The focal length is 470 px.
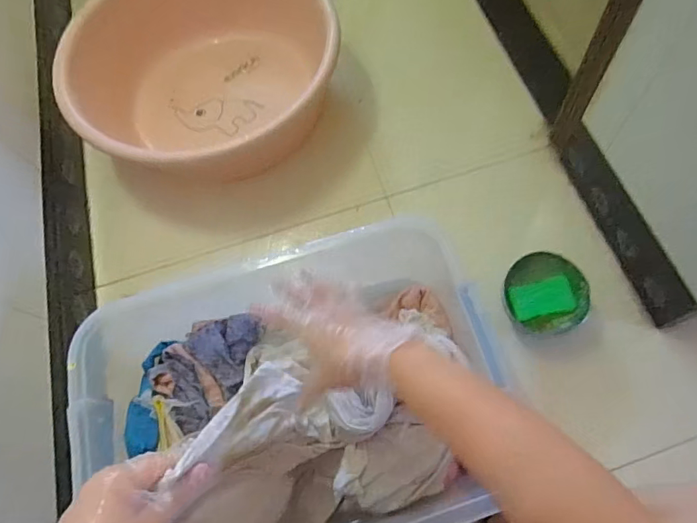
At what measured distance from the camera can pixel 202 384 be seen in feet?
2.116

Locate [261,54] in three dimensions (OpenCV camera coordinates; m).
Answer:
(-0.196, -0.473, 1.090)

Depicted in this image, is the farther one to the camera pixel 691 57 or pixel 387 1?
pixel 387 1

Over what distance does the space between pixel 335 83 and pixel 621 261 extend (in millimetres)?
708

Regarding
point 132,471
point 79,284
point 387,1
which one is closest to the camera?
point 132,471

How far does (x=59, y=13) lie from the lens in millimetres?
1183

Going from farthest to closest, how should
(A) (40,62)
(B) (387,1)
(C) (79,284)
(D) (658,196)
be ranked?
(B) (387,1) > (A) (40,62) > (C) (79,284) > (D) (658,196)

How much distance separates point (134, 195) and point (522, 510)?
89.4cm

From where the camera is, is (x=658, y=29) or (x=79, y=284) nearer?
(x=658, y=29)

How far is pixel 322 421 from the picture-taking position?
1.847 ft

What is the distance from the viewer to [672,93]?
0.602 meters

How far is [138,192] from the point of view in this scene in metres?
0.954

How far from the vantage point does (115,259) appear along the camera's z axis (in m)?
0.981

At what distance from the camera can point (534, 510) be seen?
11.76 inches

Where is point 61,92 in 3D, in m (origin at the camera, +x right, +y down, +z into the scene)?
(-0.523, -0.311, 0.913)

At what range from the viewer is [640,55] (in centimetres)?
62.6

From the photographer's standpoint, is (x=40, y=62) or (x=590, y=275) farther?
(x=40, y=62)

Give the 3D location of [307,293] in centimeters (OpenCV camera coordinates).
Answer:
(-3.9, 3.1, 46.2)

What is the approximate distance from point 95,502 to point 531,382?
2.149 feet

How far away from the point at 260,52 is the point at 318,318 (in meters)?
0.859

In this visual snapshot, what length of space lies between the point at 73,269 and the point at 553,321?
2.804 ft

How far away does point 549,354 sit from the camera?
76.5cm

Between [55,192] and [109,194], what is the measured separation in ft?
0.287
